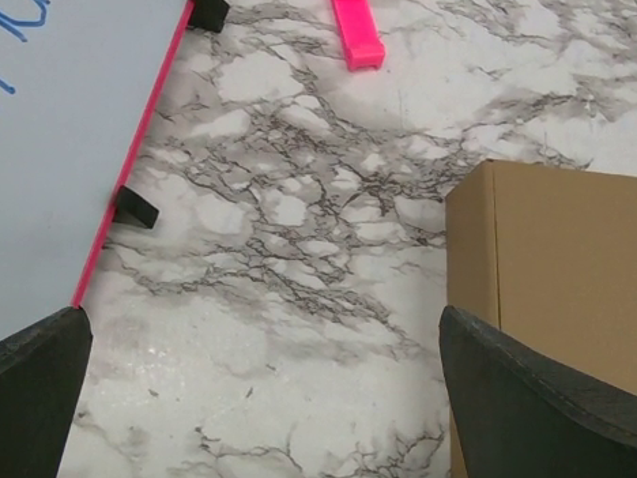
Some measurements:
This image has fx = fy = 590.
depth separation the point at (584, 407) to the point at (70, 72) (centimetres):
22.5
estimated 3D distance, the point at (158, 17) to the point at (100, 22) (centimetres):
4.5
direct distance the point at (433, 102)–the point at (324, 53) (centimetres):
8.5
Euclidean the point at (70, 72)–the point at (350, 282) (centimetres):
20.4
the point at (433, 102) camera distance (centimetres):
42.8
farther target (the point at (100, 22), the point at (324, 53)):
point at (324, 53)
